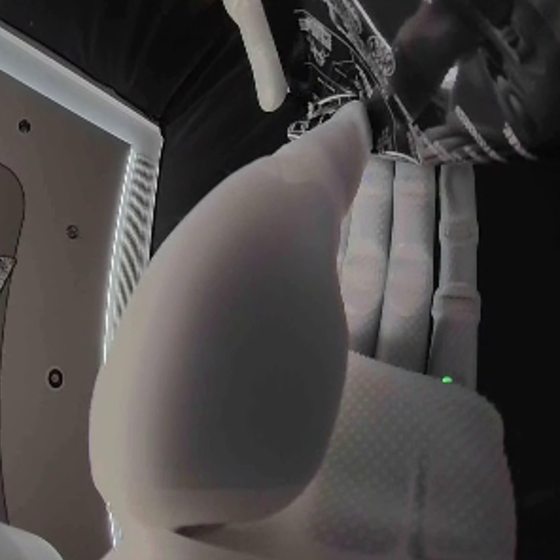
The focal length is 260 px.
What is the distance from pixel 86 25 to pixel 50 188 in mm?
712

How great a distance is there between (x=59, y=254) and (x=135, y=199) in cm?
48.4

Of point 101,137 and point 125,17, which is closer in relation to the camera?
point 125,17

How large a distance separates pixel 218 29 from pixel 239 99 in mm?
396

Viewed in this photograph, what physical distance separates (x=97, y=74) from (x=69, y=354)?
1.253 m

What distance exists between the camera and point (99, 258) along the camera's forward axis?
44.25 inches

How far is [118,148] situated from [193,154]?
0.524 metres

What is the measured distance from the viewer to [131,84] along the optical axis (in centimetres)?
118.4

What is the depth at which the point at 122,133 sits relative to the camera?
1248 millimetres

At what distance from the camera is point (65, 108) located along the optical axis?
98.7 cm

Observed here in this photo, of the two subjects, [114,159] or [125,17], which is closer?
[125,17]

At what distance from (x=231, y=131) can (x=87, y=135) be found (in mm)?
882

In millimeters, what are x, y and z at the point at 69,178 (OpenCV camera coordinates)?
(-1091, -363, 1017)

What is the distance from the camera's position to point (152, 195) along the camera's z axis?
136.1 centimetres

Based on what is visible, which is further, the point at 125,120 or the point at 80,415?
the point at 125,120

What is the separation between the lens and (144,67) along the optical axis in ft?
3.638

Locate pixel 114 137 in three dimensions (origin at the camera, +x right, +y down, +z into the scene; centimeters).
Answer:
(-97.4, -62.4, 121.3)

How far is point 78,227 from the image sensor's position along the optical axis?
1.053 m

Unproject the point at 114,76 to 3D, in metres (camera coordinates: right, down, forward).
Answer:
(-0.991, -0.908, 1.120)

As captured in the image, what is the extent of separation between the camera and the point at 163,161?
138.2 cm

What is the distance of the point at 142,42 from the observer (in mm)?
985
